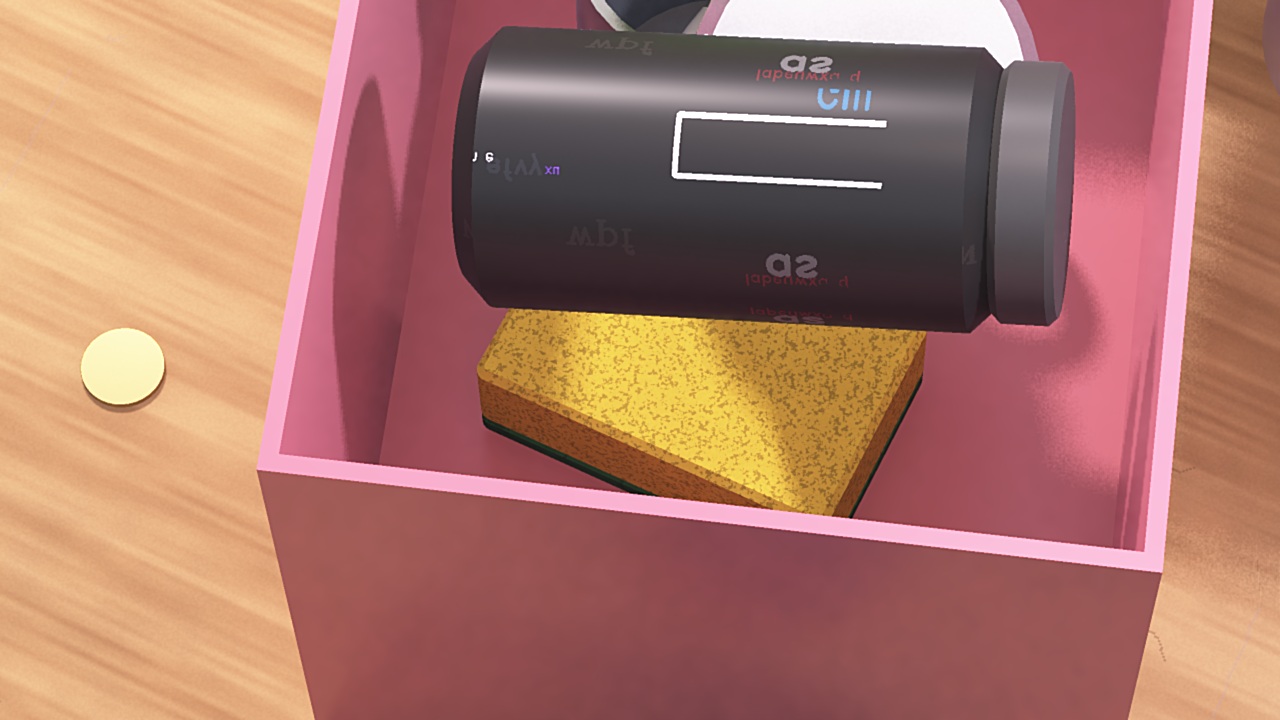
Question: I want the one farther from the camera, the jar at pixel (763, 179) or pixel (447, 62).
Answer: pixel (447, 62)

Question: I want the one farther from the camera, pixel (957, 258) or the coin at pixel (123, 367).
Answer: the coin at pixel (123, 367)

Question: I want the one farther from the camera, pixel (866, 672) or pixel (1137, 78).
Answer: pixel (1137, 78)

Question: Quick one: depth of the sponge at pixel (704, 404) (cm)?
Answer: 115.1 cm

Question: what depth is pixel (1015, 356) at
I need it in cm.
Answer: 119.8 cm

